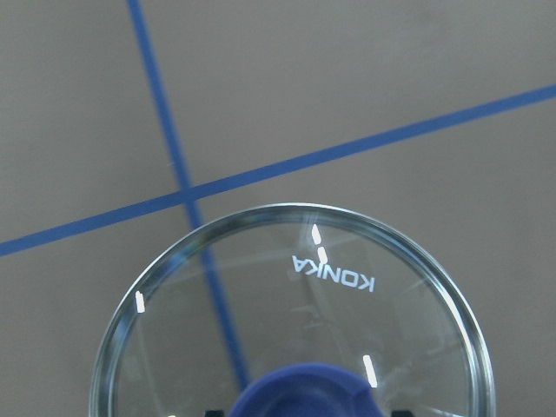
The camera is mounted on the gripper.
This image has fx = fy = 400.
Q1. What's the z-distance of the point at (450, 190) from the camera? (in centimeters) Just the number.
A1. 29.9

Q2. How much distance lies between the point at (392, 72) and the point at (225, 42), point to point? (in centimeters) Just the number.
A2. 13.4

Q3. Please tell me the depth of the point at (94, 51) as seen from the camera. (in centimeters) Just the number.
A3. 32.5

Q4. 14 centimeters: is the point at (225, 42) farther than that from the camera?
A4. yes

